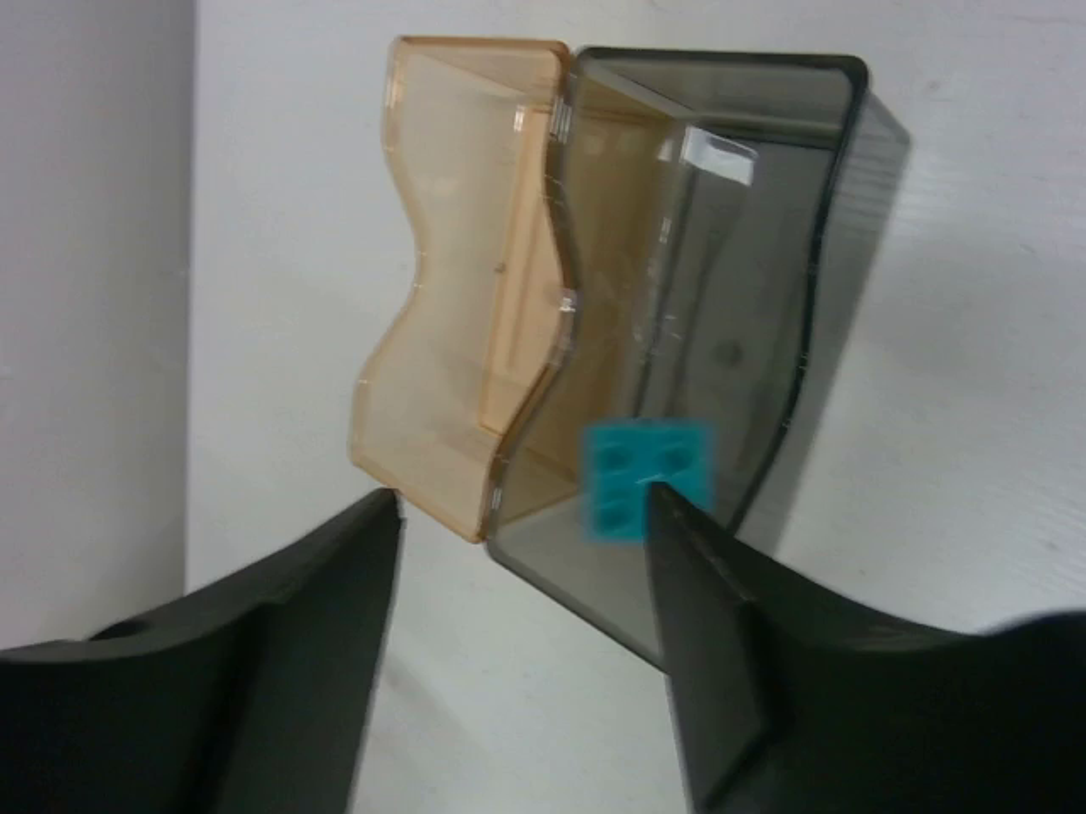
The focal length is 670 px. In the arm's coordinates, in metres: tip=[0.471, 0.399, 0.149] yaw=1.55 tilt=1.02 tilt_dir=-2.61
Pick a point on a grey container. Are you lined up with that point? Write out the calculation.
Grey container: at (747, 255)
Where the gripper would land, going straight down: (590, 483)
Error right in the picture: about 0.006 m
Error up in the picture: about 0.065 m
Picture right, in the arm's axes = (cos(yaw), sin(yaw)) = (cos(1.55), sin(1.55)) = (0.021, 1.000)
Picture up, in the arm's axes = (-sin(yaw), cos(yaw)) = (-1.000, 0.021)
Move = error right * picture right + error up * picture up = 0.006 * (0.021, 1.000) + 0.065 * (-1.000, 0.021) = (-0.065, 0.007) m
Goal = tip + move = (0.471, 0.399) + (-0.065, 0.007) = (0.406, 0.406) m
Distance to move = sqrt((-0.065)^2 + 0.007^2) = 0.065 m
Lined up (within 0.02 m)? 0.065 >= 0.02, so no
